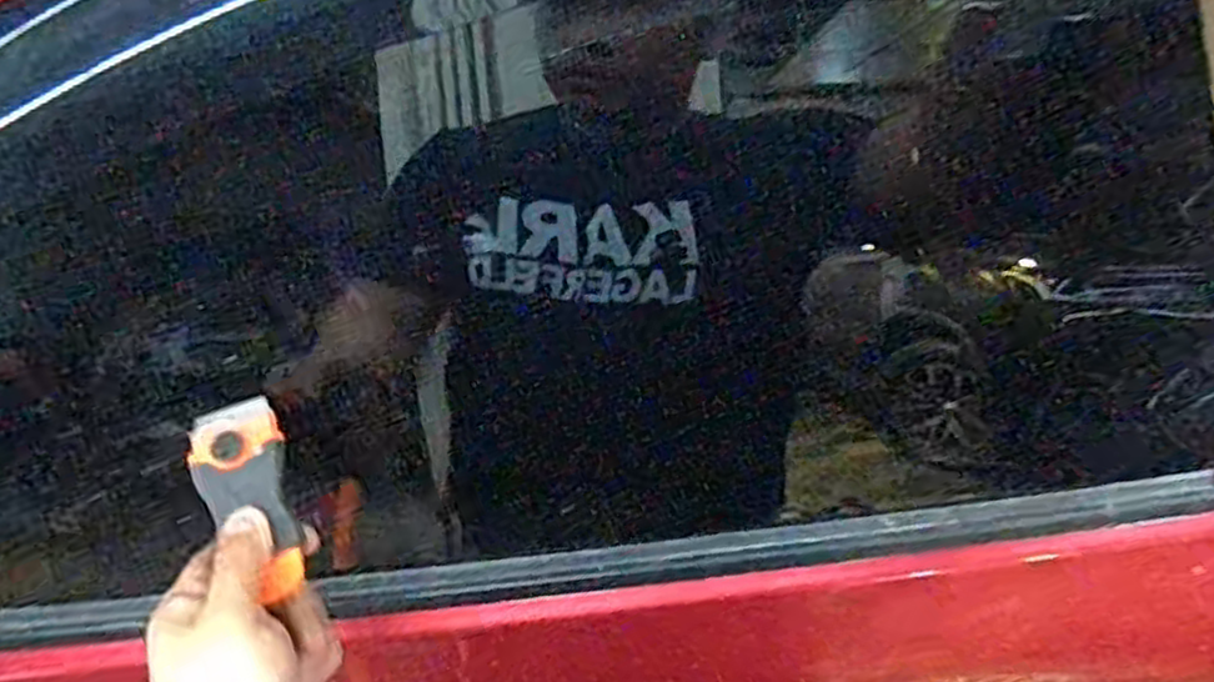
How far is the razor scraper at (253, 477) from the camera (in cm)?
42.5
